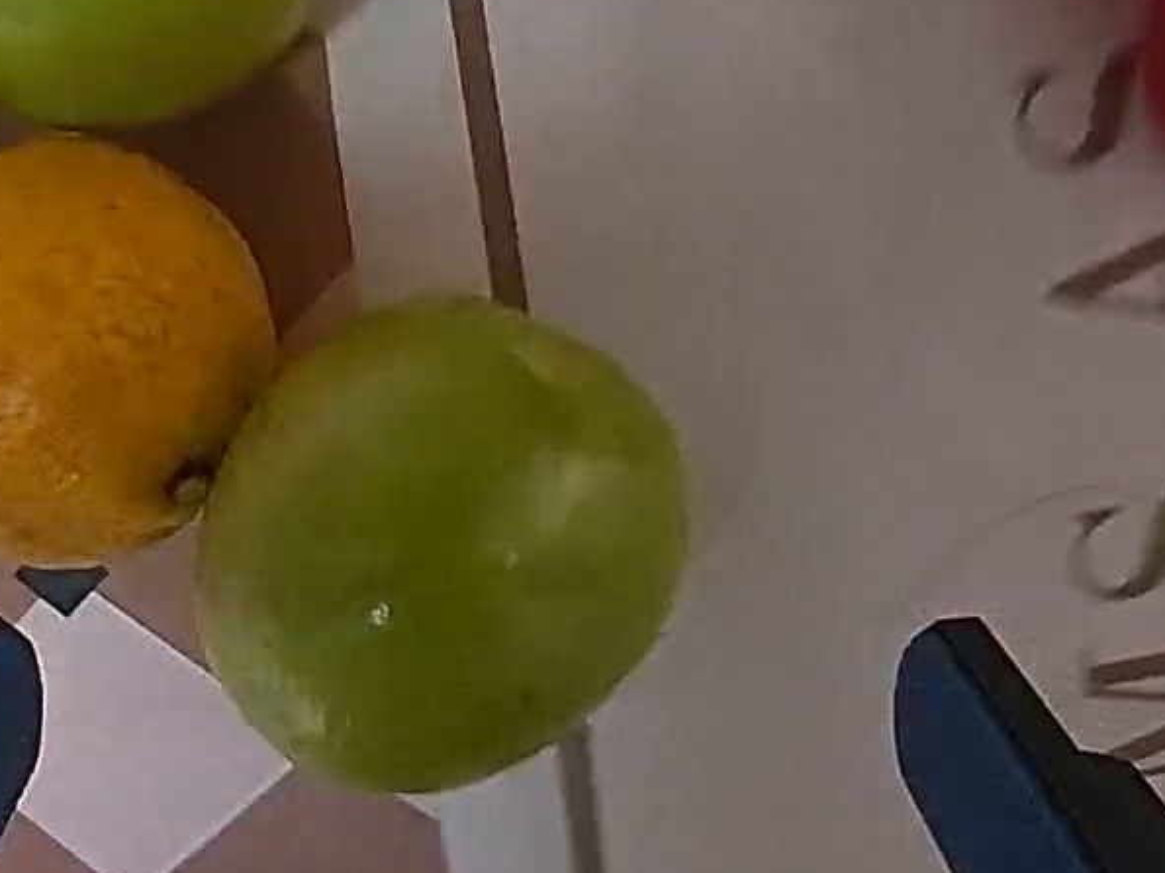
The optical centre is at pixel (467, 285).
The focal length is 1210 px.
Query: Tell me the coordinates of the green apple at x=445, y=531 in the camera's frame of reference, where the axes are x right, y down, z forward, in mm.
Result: -2, 23, 121
